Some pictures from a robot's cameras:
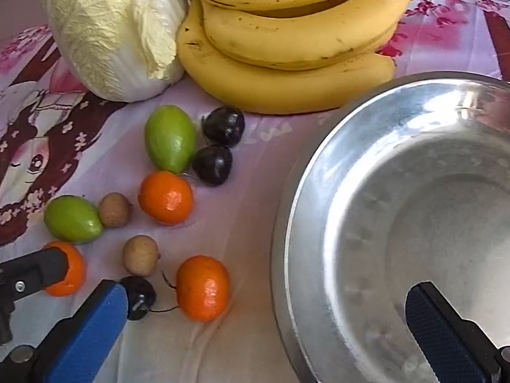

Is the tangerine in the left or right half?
Left
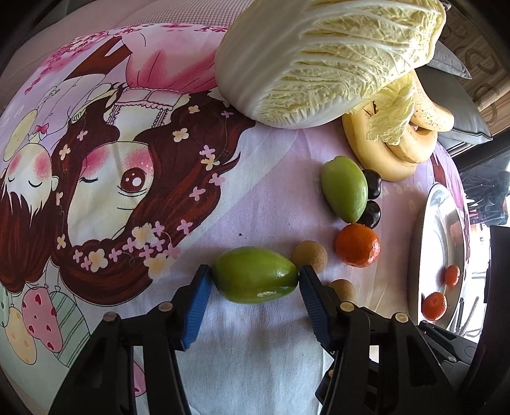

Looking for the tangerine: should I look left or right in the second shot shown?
Right
